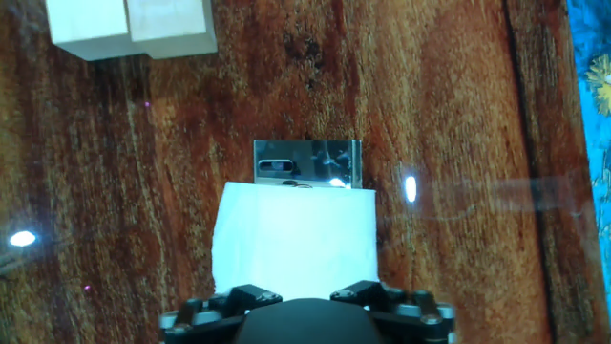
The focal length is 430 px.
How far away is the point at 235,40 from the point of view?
1.338ft

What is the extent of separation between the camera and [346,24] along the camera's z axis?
41.3cm

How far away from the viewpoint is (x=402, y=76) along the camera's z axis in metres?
0.417

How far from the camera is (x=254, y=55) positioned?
409 mm

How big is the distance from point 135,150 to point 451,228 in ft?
1.024

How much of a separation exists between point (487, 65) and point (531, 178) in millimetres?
119

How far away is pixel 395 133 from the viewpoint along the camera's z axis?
0.418 metres

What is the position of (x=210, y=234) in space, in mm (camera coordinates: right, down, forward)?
(-94, 53, 410)

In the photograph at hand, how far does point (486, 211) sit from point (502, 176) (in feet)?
0.125

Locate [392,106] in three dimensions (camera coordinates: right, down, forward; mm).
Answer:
(81, -69, 417)

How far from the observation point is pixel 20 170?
0.400m

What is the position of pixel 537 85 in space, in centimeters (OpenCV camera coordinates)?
(22.3, -9.1, 42.4)

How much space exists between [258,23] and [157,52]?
9.7 centimetres

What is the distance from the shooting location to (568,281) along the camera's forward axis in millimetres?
433

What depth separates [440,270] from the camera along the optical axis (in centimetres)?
42.4

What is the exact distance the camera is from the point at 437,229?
1.387 ft

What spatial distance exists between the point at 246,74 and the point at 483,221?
0.889 ft

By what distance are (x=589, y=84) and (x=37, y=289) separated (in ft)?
1.857

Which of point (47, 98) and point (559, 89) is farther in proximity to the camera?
point (559, 89)
